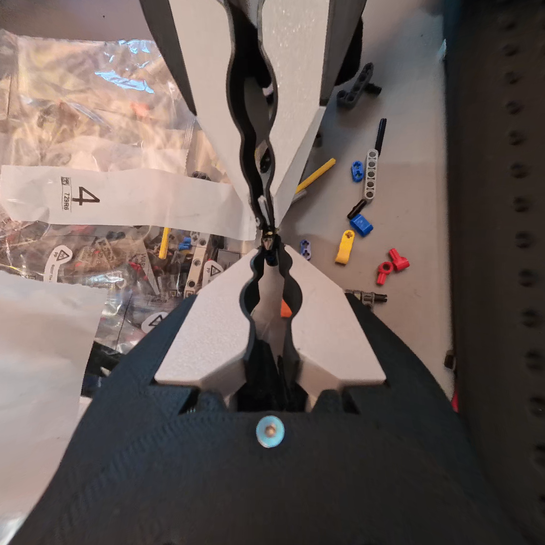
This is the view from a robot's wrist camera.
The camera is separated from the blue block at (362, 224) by sixteen centimetres.
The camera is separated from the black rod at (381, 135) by seventeen centimetres.
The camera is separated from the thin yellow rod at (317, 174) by seventeen centimetres.
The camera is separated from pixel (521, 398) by twelve centimetres.
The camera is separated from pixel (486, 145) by fourteen centimetres.
